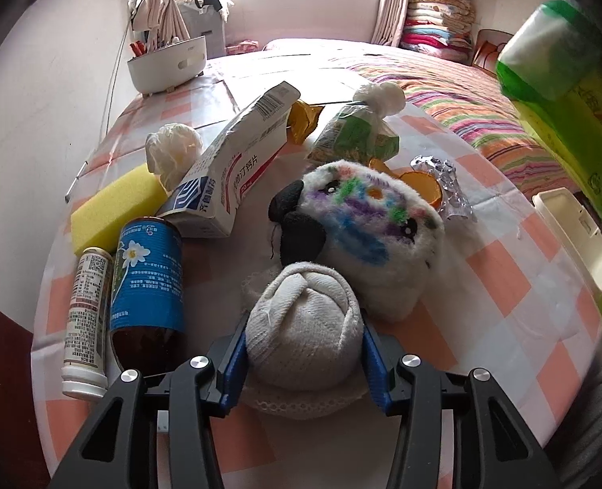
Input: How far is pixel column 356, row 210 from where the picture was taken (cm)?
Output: 11.7
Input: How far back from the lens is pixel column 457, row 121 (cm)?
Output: 33.5
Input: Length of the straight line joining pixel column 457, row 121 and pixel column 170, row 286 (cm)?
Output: 47.9
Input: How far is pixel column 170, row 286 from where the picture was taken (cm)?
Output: 10.9
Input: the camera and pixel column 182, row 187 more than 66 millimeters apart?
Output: Yes
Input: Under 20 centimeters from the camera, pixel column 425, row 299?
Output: Yes
